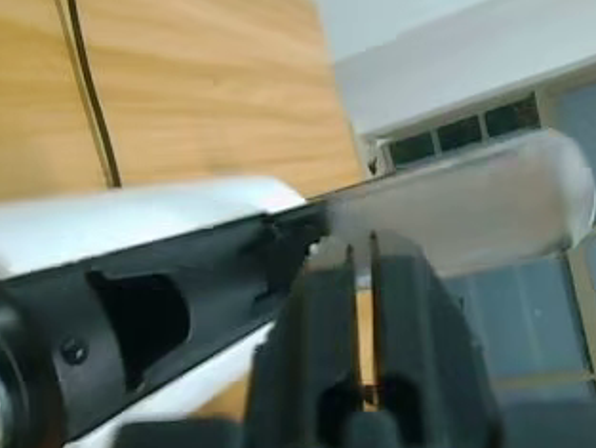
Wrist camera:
Question: Which sits closer to the camera, pixel (x=134, y=109) or pixel (x=216, y=349), in this frame?
Answer: pixel (x=216, y=349)

Question: what is distance of pixel (x=524, y=292) to the camera
Measure in mm.
Answer: 2501

Question: What distance separates pixel (x=456, y=119) from the camera? Measure in mm.
Answer: 2571

